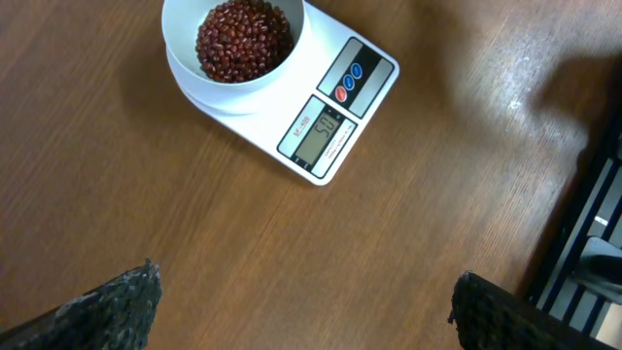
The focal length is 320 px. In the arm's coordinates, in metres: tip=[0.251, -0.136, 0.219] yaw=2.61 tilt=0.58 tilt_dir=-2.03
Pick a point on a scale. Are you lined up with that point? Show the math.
Scale: at (318, 103)
Spot straight below the gripper: (320, 236)
Offset right in the image ≈ -0.002 m
Offset up in the image ≈ 0.132 m
Image right, in the arm's axes = (cos(yaw), sin(yaw)) = (cos(2.61), sin(2.61)) = (-0.862, 0.507)
Image up, in the arm's axes = (-sin(yaw), cos(yaw)) = (-0.507, -0.862)
Move = offset right × image right + offset up × image up = -0.002 × (-0.862, 0.507) + 0.132 × (-0.507, -0.862) = (-0.065, -0.115) m
Goal = tip + move = (0.251, -0.136) + (-0.065, -0.115) = (0.186, -0.251) m
Length of the move = √((-0.065)² + (-0.115)²) = 0.132 m
Lined up (within 0.02 m)? 0.132 ≥ 0.02, so no
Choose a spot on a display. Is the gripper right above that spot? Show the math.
Display: at (323, 130)
Spot straight below the gripper: (320, 236)
Offset right in the image ≈ 0.002 m
Offset up in the image ≈ 0.105 m
Image right, in the arm's axes = (cos(yaw), sin(yaw)) = (cos(2.61), sin(2.61)) = (-0.862, 0.507)
Image up, in the arm's axes = (-sin(yaw), cos(yaw)) = (-0.507, -0.862)
Move = offset right × image right + offset up × image up = 0.002 × (-0.862, 0.507) + 0.105 × (-0.507, -0.862) = (-0.055, -0.089) m
Goal = tip + move = (0.251, -0.136) + (-0.055, -0.089) = (0.196, -0.225) m
Length of the move = √((-0.055)² + (-0.089)²) = 0.105 m
Lined up (within 0.02 m)? 0.105 ≥ 0.02, so no
